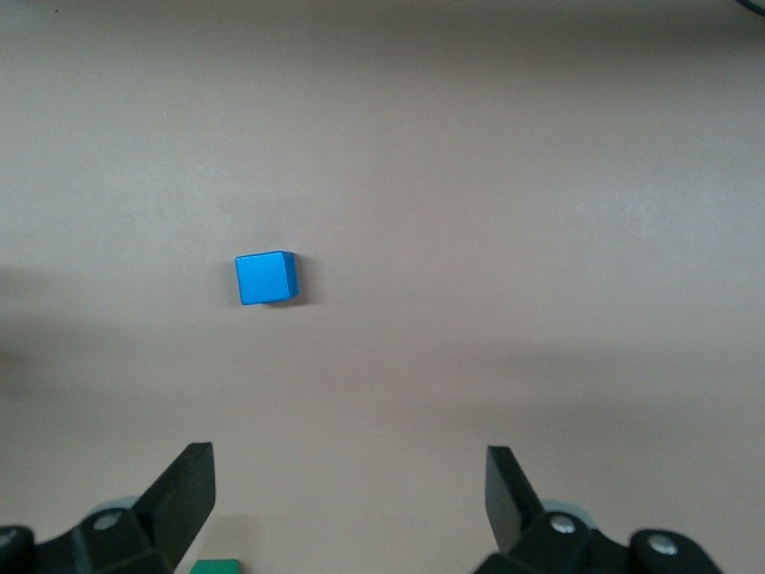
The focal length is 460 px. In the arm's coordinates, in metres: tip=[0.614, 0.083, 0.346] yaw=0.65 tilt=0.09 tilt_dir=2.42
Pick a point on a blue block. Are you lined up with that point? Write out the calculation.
Blue block: at (267, 275)
Spot straight below the gripper: (378, 334)
Gap right in the image ~ -0.107 m
Gap up in the image ~ 0.065 m
Image right, in the arm's axes = (cos(yaw), sin(yaw)) = (cos(0.65), sin(0.65)) = (0.796, 0.605)
Image up, in the arm's axes = (-sin(yaw), cos(yaw)) = (-0.605, 0.796)
Move = gap right * image right + gap up * image up = -0.107 * (0.796, 0.605) + 0.065 * (-0.605, 0.796) = (-0.124, -0.013) m
New position = tip + move = (0.614, 0.083) + (-0.124, -0.013) = (0.490, 0.070) m
Length of the move = sqrt((-0.124)**2 + (-0.013)**2) = 0.125 m
Lined up (within 0.02 m)? 0.125 >= 0.02, so no
